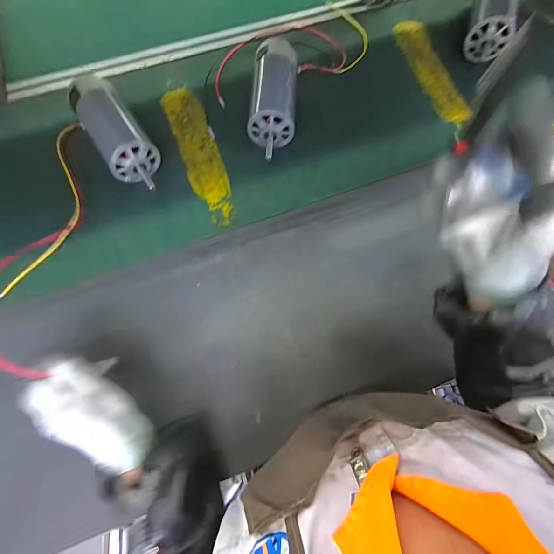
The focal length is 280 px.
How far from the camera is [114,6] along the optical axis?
658mm

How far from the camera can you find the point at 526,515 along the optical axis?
0.523 ft

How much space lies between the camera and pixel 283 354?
1.388 feet

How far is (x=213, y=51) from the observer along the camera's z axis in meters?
0.579

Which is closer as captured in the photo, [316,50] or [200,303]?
[200,303]

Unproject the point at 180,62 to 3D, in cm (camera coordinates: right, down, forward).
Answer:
(-19.7, -43.8, 57.4)

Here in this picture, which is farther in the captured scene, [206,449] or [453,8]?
[453,8]

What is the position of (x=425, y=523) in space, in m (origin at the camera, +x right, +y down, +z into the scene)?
(0.094, 0.155, 0.177)

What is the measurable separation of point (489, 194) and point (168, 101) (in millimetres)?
568

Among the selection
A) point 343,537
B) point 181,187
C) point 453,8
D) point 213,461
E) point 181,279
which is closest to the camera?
point 343,537

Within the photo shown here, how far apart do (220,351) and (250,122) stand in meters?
0.380

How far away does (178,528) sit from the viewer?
0.959ft

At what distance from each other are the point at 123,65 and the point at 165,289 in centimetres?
48.4

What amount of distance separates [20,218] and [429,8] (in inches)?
38.03

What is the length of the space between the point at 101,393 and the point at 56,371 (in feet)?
0.175

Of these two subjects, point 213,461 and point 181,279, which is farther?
point 181,279

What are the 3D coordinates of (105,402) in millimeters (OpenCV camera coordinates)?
(-186, 136, 304)

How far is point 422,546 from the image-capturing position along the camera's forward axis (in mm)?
168

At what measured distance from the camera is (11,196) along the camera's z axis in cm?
49.7

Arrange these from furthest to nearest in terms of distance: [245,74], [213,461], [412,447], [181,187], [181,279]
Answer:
[245,74], [181,187], [181,279], [213,461], [412,447]

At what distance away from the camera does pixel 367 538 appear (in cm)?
16.5

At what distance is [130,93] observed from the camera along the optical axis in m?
0.543

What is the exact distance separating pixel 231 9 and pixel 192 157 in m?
0.511
